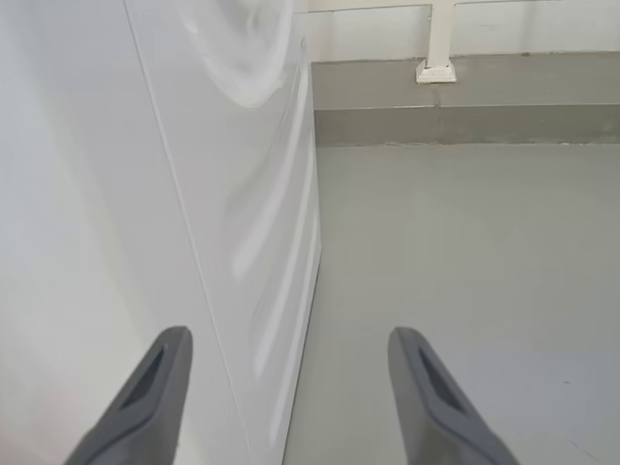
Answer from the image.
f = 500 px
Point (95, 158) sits 135 mm from the camera.
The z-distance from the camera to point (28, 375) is 201 mm.
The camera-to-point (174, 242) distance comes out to 190 mm.
